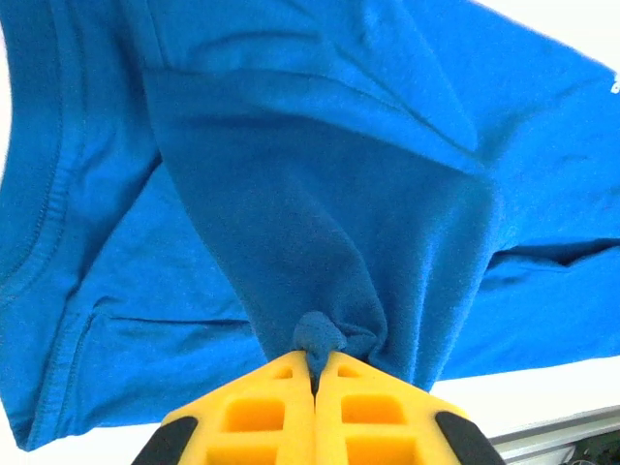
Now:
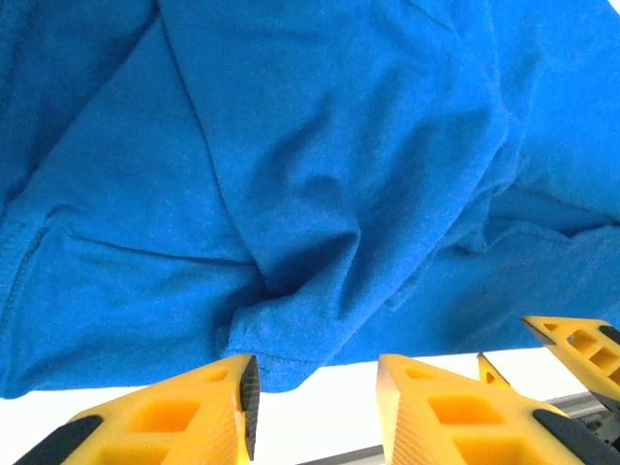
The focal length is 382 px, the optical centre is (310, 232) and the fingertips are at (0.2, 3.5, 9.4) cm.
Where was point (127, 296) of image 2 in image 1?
[155, 356]
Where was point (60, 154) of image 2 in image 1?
[99, 264]
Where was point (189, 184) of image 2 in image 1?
[196, 269]
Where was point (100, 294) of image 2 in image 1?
[135, 355]
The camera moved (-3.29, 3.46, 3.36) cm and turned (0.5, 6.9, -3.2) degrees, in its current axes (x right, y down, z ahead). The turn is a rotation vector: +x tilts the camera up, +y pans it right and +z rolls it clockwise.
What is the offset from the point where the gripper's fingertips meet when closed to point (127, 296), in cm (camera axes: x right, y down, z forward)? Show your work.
In image 1: (155, 356)
Lens distortion: small
With the camera's turn undone = (155, 356) rotated by (-0.5, -6.9, 3.2) degrees = (90, 357)
Parallax in y = 357 - 296 = 61 px
Pixels from centre = 357 - 232 = 125 px
Depth = (focal length · move down - pixels from centre · move ahead) / parallax = (382 · 3.46 - 125 · 3.36) / 61 = (1321.72 - 420) / 61 = 901.72 / 61 = 14.8 cm
Right of the camera = (x - centre x) · depth / focal length = (127 - 310) · 14.8 / 382 = -7.1 cm
Down from the camera = (y - centre y) · depth / focal length = (296 - 232) · 14.8 / 382 = 2.5 cm
From the fingertips = (right, down, depth) - fingertips = (-7.1, 2.5, 14.8) - (0.2, 3.5, 9.4) = (-7.3, -1.0, 5.4) cm
Would the fingertips close on that exact spot? no
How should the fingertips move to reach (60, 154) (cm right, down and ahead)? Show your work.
In image 1: (99, 264)
Lens distortion: small
With the camera's turn undone = (99, 264) rotated by (-0.5, -6.9, 3.2) degrees = (32, 256)
Parallax in y = 256 - 154 = 102 px
Pixels from centre = 256 - 232 = 24 px
Depth = (focal length · move down - pixels from centre · move ahead) / parallax = (382 · 3.46 - 24 · 3.36) / 102 = (1321.72 - 80.64) / 102 = 1241.08 / 102 = 12.2 cm
Right of the camera = (x - centre x) · depth / focal length = (60 - 310) · 12.2 / 382 = -8.0 cm
Down from the camera = (y - centre y) · depth / focal length = (154 - 232) · 12.2 / 382 = -2.5 cm
From the fingertips = (right, down, depth) - fingertips = (-8.0, -2.5, 12.2) - (0.2, 3.5, 9.4) = (-8.2, -6.0, 2.8) cm
Would the fingertips close on that exact spot? no
